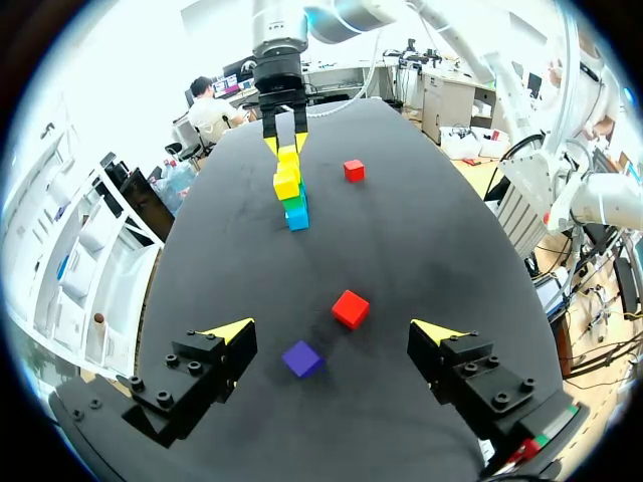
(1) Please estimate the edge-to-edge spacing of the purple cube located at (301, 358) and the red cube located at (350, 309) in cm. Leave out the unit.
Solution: 4.4
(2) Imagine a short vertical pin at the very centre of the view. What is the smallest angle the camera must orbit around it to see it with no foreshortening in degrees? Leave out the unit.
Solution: 51
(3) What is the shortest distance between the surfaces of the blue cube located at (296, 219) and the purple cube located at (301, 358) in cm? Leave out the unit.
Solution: 18.2
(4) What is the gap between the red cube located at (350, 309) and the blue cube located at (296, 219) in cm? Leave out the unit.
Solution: 13.8
